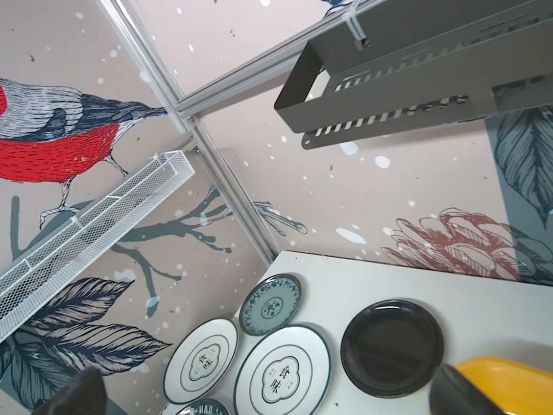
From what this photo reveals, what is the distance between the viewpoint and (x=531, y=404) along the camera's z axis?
0.36m

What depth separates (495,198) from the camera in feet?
1.53

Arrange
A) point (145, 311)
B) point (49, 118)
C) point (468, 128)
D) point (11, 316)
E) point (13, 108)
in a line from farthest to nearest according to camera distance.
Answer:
point (145, 311)
point (49, 118)
point (13, 108)
point (11, 316)
point (468, 128)

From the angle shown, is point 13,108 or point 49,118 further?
point 49,118

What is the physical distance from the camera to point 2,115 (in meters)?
0.53

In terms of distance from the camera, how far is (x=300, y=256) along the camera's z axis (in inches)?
31.78

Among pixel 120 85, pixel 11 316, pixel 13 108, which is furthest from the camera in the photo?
pixel 120 85

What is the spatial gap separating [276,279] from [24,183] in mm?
522

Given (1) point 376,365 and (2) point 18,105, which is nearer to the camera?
(1) point 376,365

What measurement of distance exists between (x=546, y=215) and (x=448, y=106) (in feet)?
0.93

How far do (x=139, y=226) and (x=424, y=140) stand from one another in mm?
560

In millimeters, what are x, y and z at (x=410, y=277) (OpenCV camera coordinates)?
(239, 115, 601)

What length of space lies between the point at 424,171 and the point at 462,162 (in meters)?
0.05

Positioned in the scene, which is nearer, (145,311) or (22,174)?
(22,174)

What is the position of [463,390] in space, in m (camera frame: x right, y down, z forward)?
(0.046, 0.042, 0.085)

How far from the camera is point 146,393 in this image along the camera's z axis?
2.304ft

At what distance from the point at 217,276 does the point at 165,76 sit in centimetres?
44.9

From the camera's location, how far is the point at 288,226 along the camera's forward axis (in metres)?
0.81

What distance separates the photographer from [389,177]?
551 millimetres

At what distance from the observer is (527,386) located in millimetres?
352

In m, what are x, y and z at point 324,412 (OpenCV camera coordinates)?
(0.068, 0.277, 0.494)

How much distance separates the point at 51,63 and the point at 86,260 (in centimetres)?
34.1

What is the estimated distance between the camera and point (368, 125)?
0.33 meters
